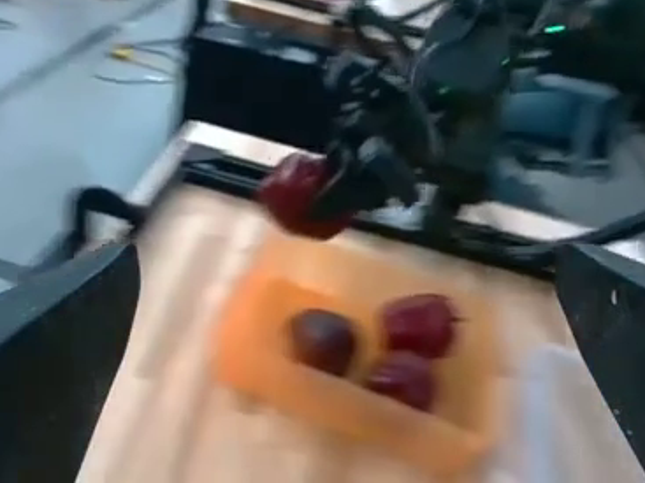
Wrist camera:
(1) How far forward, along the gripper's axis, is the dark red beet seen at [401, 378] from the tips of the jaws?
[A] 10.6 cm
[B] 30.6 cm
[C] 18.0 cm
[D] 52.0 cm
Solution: B
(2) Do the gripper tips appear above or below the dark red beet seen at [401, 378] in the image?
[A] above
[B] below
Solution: A
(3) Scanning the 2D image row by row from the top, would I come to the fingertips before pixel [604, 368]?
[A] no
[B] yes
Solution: B
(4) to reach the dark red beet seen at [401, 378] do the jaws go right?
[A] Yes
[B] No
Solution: A
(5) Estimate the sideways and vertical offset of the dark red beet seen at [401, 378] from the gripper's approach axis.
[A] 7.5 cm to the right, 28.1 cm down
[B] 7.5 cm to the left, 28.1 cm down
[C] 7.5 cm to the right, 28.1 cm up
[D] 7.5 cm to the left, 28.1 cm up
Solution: A
